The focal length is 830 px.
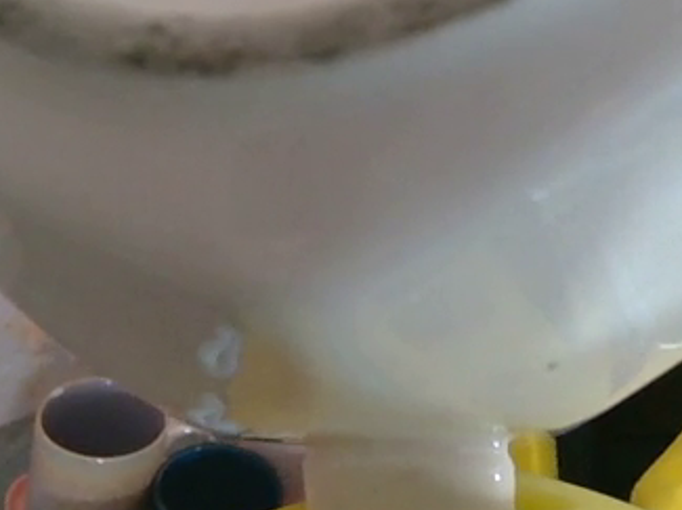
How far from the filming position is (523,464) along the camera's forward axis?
16.2 cm

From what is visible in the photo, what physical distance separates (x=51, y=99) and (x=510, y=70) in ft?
0.096

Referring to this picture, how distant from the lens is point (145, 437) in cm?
59.9

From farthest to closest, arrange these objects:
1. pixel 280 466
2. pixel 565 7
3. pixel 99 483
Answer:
1. pixel 280 466
2. pixel 99 483
3. pixel 565 7

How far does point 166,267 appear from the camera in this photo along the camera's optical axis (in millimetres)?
57

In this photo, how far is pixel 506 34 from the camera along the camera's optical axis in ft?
0.170

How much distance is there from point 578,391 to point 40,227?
44 mm

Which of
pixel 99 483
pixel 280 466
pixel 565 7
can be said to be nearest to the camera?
pixel 565 7

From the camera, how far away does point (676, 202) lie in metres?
0.062

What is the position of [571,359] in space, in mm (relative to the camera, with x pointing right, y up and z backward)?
(19, -8, -66)

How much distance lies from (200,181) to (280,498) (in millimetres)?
594

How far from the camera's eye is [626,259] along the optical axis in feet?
0.205

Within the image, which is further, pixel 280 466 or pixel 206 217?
pixel 280 466

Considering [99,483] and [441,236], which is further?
[99,483]

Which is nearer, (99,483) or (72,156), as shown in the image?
(72,156)

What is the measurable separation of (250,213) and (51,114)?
14mm

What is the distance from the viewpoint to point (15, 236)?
0.060 m

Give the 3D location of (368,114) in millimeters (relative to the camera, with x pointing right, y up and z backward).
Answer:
(2, 9, -53)

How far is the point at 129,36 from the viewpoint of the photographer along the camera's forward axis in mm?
51

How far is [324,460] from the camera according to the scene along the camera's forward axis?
0.068 metres

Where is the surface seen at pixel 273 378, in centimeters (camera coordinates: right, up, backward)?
(-0.5, -0.9, -6.3)

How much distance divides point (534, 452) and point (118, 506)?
473 mm
